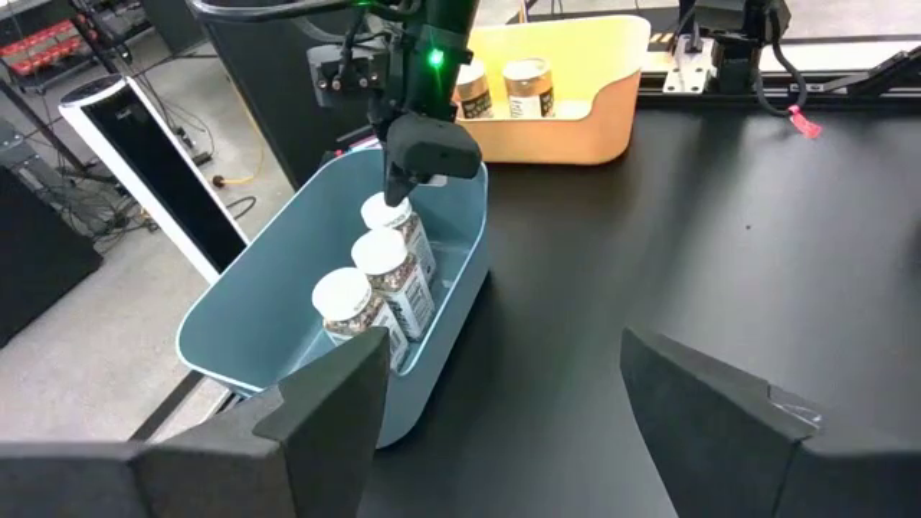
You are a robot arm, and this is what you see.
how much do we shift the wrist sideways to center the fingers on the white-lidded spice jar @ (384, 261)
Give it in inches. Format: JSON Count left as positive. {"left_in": 3.0}
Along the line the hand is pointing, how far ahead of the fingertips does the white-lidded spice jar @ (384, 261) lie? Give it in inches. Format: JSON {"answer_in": 10.5}
